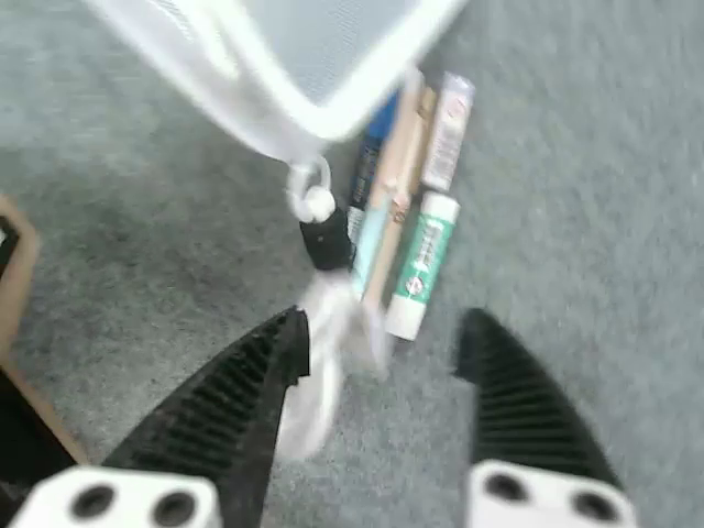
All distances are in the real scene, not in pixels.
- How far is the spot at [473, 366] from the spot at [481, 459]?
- 0.031 m
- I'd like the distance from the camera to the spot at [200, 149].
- 0.268 m
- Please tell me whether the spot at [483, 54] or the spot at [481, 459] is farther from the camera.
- the spot at [483, 54]
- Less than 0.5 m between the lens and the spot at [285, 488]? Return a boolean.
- true
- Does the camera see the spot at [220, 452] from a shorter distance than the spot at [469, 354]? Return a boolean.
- true
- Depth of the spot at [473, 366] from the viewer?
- 0.112 m
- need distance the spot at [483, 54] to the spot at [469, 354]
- 0.223 m
